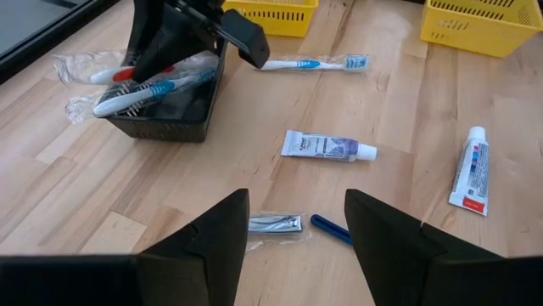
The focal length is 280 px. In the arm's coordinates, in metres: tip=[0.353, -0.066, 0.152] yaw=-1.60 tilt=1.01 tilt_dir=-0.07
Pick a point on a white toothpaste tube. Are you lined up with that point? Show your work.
White toothpaste tube: at (468, 196)
Going straight down, the gripper lands at: (274, 290)
Offset right in the picture ≈ 0.197 m
Offset up in the picture ≈ 0.086 m
Picture right, in the arm's axes = (cos(yaw), sin(yaw)) = (cos(-1.60), sin(-1.60)) = (-0.029, -1.000)
Picture up, in the arm's axes = (-sin(yaw), cos(yaw)) = (1.000, -0.029)
Move = offset right * picture right + offset up * picture up = 0.197 * (-0.029, -1.000) + 0.086 * (1.000, -0.029) = (0.080, -0.199) m
New position = tip + move = (0.353, -0.066) + (0.080, -0.199) = (0.433, -0.265) m
Distance to move = sqrt(0.080^2 + (-0.199)^2) = 0.214 m
Lined up (within 0.02 m)? 0.214 >= 0.02, so no
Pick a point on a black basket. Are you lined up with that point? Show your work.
Black basket: at (174, 120)
Going straight down, the gripper lands at: (274, 290)
Offset right in the picture ≈ -0.101 m
Offset up in the picture ≈ 0.139 m
Picture right, in the arm's axes = (cos(yaw), sin(yaw)) = (cos(-1.60), sin(-1.60)) = (-0.029, -1.000)
Picture up, in the arm's axes = (-sin(yaw), cos(yaw)) = (1.000, -0.029)
Move = offset right * picture right + offset up * picture up = -0.101 * (-0.029, -1.000) + 0.139 * (1.000, -0.029) = (0.142, 0.097) m
New position = tip + move = (0.353, -0.066) + (0.142, 0.097) = (0.495, 0.031) m
Distance to move = sqrt(0.142^2 + 0.097^2) = 0.172 m
Lined up (within 0.02 m)? 0.172 >= 0.02, so no
